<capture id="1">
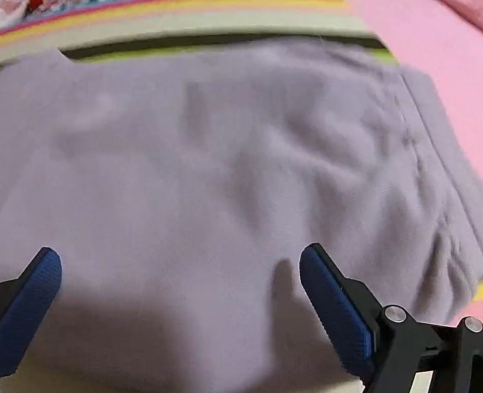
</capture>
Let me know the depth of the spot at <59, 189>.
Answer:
Approximately 17.1 cm.
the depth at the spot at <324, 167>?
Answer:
The spot at <324, 167> sits about 16.8 cm away.
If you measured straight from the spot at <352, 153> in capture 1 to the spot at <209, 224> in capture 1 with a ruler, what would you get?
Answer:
approx 9.3 cm
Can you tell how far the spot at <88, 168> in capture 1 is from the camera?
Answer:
18.0 cm from the camera.
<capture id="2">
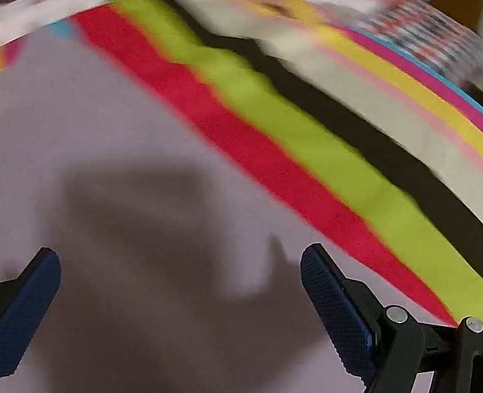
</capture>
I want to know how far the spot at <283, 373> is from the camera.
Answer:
I'd estimate 13.4 cm.
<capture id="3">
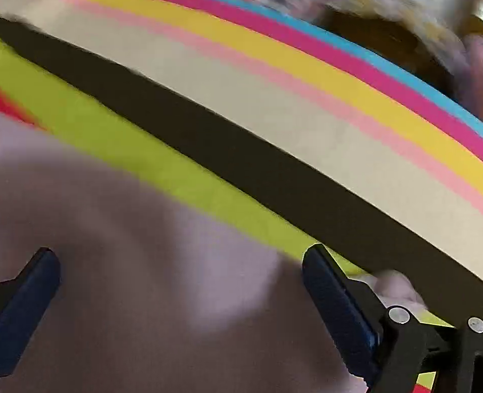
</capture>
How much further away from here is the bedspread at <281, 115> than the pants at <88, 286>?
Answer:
About 12.7 cm further away.
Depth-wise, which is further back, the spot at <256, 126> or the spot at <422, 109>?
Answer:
The spot at <422, 109> is more distant.
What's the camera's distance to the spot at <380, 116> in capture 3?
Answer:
Maybe 25.4 cm.
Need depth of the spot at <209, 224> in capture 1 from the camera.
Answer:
The depth is 15.5 cm.
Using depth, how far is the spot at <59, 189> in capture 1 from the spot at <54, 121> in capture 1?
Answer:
Somewhere around 7.6 cm.
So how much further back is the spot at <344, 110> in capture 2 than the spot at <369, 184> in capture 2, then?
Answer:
About 4.7 cm further away.
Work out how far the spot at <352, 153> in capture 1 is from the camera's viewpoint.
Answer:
It's about 17.5 cm away.
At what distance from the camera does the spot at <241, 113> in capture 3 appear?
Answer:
It's 23.1 cm away.
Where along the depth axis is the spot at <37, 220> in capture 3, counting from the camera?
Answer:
11.5 cm, roughly.
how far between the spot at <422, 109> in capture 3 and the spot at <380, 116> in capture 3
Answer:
approx 6.6 cm
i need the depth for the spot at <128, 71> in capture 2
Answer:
About 26.9 cm.
